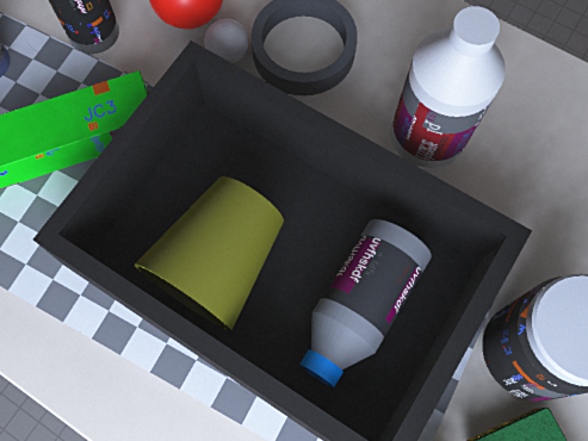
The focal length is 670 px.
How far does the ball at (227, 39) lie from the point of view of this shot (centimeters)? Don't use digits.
fifty-eight centimetres

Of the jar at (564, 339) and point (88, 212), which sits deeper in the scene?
point (88, 212)

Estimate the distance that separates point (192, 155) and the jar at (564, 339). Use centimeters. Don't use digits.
thirty-three centimetres

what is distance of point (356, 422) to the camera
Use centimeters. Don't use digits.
fifty-one centimetres

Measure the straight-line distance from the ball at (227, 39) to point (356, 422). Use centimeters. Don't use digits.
thirty-four centimetres

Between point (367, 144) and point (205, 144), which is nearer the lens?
point (367, 144)

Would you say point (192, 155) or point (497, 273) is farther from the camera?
point (192, 155)

